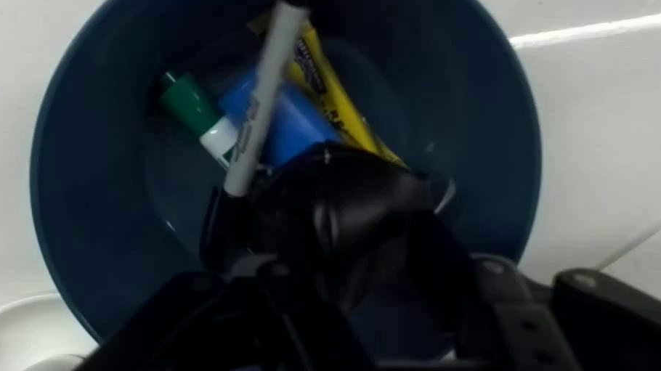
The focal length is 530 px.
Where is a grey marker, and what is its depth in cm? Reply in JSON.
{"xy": [263, 101], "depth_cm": 20.1}
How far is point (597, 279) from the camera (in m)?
0.118
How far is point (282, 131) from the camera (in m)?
0.212
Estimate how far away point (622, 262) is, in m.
0.273
